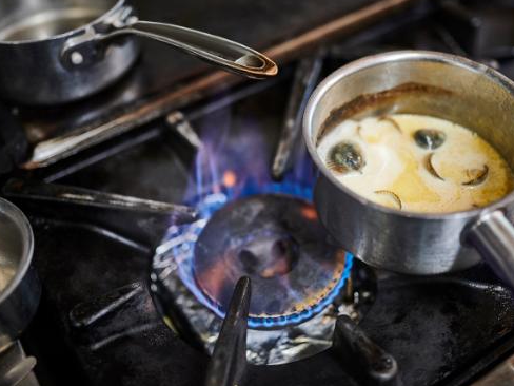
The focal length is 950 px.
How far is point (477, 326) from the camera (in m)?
0.596
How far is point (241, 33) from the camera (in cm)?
79.9
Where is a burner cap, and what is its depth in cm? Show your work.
Location: (271, 259)
Opposite edges: (199, 236), (342, 283)
Size in pixels = √((342 - 199)² + (283 - 236)²) = 151 px
True size ≈ 10.3 cm
Distance from the camera = focal length · true size / size in pixels = 950 · 10.3 / 151 = 64.8 cm
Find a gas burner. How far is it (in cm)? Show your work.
Location: (279, 327)
Opposite edges: (153, 262), (374, 295)
Size in pixels = √((374 - 153)² + (295 - 262)²) = 223 px
True size ≈ 15.0 cm
Distance from the camera = focal length · true size / size in pixels = 950 · 15.0 / 223 = 63.9 cm
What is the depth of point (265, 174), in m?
0.697
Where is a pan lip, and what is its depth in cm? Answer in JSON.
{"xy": [446, 60], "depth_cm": 64.0}
